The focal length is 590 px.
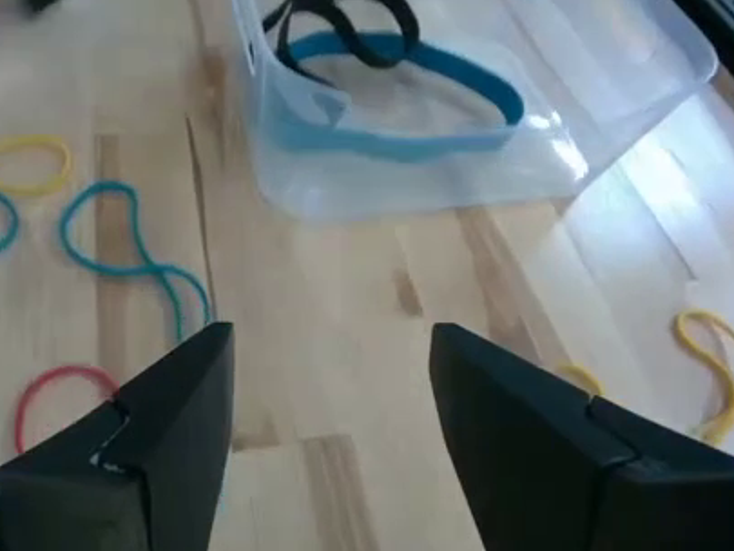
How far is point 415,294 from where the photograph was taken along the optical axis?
259mm

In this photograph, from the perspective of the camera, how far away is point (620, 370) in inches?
10.45

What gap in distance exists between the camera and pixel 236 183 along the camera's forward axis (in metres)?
0.265

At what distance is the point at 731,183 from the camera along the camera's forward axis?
0.356 meters

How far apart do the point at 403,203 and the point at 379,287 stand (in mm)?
50

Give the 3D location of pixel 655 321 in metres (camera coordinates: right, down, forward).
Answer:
(0.128, 0.020, 0.285)

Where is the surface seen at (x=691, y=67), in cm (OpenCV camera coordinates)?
(21.3, -13.8, 41.6)

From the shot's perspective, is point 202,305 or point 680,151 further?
point 680,151

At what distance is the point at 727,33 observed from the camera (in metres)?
0.421

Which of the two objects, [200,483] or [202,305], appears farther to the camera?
[202,305]

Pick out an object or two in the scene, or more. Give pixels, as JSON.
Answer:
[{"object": "blue band", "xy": [412, 66]}]

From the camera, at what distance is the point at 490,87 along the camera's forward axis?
1.080 feet

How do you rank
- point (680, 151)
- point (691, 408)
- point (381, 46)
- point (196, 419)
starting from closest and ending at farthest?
point (196, 419) < point (691, 408) < point (381, 46) < point (680, 151)

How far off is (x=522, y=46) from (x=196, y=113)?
21.8 cm

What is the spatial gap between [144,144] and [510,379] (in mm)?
230

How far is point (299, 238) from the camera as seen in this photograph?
258mm

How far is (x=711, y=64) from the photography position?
1.331ft

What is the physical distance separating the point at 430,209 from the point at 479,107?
84 mm
